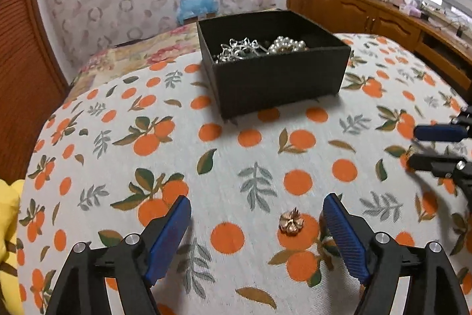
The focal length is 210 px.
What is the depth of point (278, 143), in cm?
16.2
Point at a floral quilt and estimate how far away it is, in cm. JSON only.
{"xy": [151, 57], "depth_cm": 89.7}
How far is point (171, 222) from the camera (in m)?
0.089
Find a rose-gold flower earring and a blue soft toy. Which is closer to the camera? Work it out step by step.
Rose-gold flower earring: pixel (292, 222), depth ≈ 11.9 cm
Blue soft toy: pixel (198, 6), depth ≈ 152.3 cm
Comparison: 11.9 < 152.3
Closer to the camera: rose-gold flower earring
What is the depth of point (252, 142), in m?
0.163
